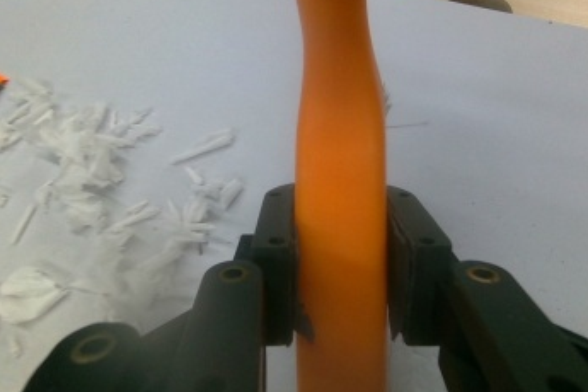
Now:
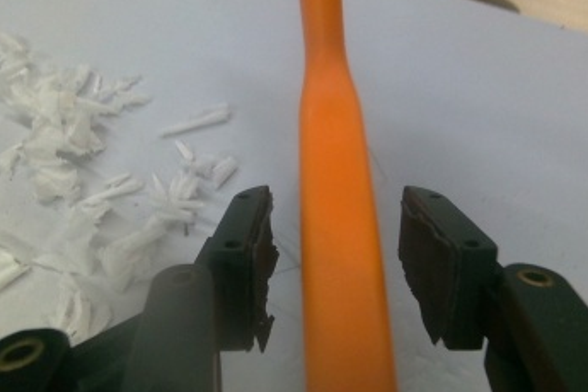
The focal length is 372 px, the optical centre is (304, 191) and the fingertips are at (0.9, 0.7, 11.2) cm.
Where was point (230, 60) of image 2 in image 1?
[232, 85]
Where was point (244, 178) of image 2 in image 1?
[249, 197]
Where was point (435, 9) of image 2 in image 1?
[424, 14]
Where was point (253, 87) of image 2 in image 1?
[253, 110]
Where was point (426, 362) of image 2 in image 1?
[422, 358]
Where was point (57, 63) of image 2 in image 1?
[77, 103]
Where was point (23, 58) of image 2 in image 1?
[47, 101]
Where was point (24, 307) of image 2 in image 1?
[67, 326]
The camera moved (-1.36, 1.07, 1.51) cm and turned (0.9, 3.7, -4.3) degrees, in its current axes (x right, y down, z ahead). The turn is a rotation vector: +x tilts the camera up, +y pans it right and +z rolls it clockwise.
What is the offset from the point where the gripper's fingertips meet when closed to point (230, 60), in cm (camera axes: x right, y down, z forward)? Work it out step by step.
Same point in image 1: (232, 85)
Lens distortion: small
Corrected for the turn = (232, 85) rotated by (-0.9, -3.7, 4.3) degrees = (215, 84)
Disparity in y = 84 - 60 = 24 px
Pixels from centre = 84 - 191 = -107 px
Depth = (focal length * move down - pixels from centre * move ahead) / disparity = (372 * 1.07 - (-107) * 1.51) / 24 = (398.04 - (-161.57)) / 24 = 559.61 / 24 = 23.3 cm
Right of the camera = (x - centre x) * depth / focal length = (230 - 304) * 23.3 / 372 = -4.6 cm
Down from the camera = (y - centre y) * depth / focal length = (60 - 191) * 23.3 / 372 = -8.2 cm
Offset = (right, down, depth) - fingertips = (-4.6, -8.2, 23.3) - (0.9, 0.7, 11.2) = (-5.5, -8.9, 12.1) cm
Between the fingers? no
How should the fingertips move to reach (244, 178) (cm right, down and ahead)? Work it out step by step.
Same point in image 1: (249, 197)
Lens distortion: small
Corrected for the turn = (249, 197) rotated by (-0.9, -3.7, 4.3) degrees = (224, 198)
Disparity in x = 224 - 244 = -20 px
Pixels from centre = 224 - 304 = -80 px
Depth = (focal length * move right - pixels from centre * move ahead) / disparity = (372 * (-1.36) - (-80) * 1.51) / (-20) = (-505.92 - (-120.8)) / (-20) = -385.12 / (-20) = 19.3 cm
Right of the camera = (x - centre x) * depth / focal length = (244 - 304) * 19.3 / 372 = -3.1 cm
Down from the camera = (y - centre y) * depth / focal length = (178 - 191) * 19.3 / 372 = -0.7 cm
Offset = (right, down, depth) - fingertips = (-3.1, -0.7, 19.3) - (0.9, 0.7, 11.2) = (-4.0, -1.4, 8.1) cm
Between the fingers? no
